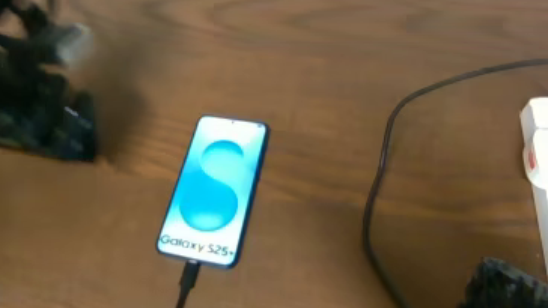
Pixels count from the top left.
From the camera, pixel (368, 53) is more distant than pixel (508, 212) by 4 inches.
From the camera, pixel (229, 68) is more distant than pixel (449, 299) by 5 inches.
From the camera, pixel (390, 27) is more distant than pixel (280, 259) by 6 inches.
The distance between the camera and pixel (408, 65) comes out to 22 inches.
Pixel (449, 299) and pixel (280, 259) sit about 5 inches from each other.
